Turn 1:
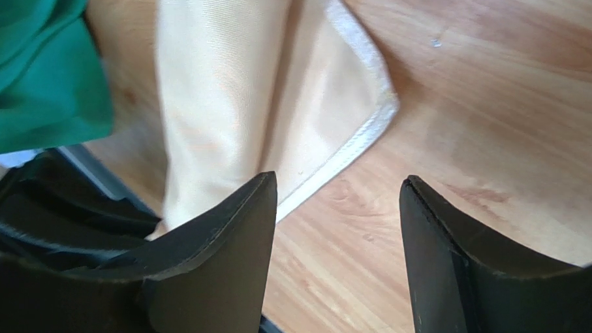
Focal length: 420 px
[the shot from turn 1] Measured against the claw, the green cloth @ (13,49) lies left.
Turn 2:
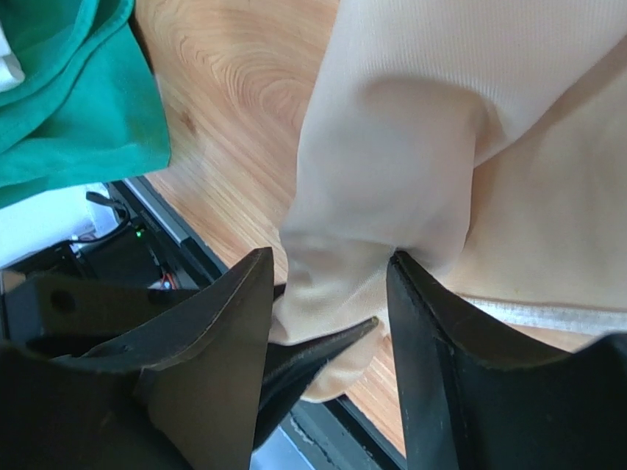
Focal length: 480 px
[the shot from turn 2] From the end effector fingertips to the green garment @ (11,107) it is 23.5 centimetres.
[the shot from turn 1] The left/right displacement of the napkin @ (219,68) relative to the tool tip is 4.6 centimetres to the left.
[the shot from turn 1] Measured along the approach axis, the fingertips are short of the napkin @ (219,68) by 4.5 centimetres.
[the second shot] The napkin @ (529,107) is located 7.5 centimetres from the end effector's fingertips.
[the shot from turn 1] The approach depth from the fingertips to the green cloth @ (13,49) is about 14.7 centimetres.
